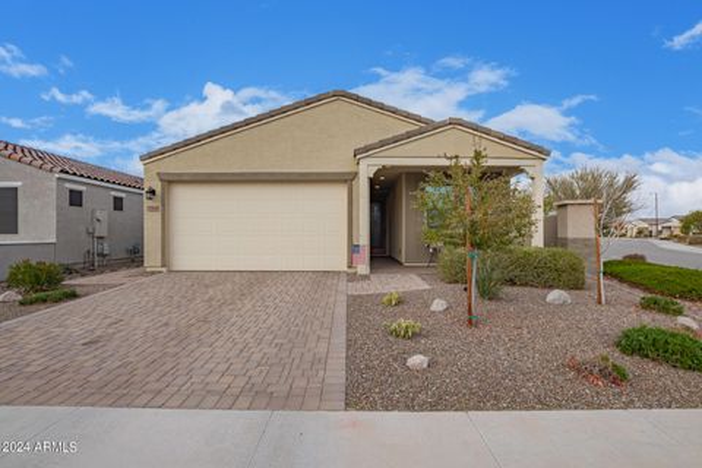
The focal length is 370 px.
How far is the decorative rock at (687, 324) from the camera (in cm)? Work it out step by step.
Edge pixels: (676, 318), (701, 329)
True span ≈ 42.2 cm
Apparent span = sqrt((701 - 676)^2 + (329 - 318)^2) = 27 px
Distance = focal length * true span / apparent span = 370 * 42.2 / 27 = 578.3 cm
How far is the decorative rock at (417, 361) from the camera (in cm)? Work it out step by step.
Edge pixels: (405, 362), (429, 362)
True span ≈ 25.3 cm
Apparent span = 429 - 405 = 24 px
Distance = focal length * true span / apparent span = 370 * 25.3 / 24 = 390.0 cm
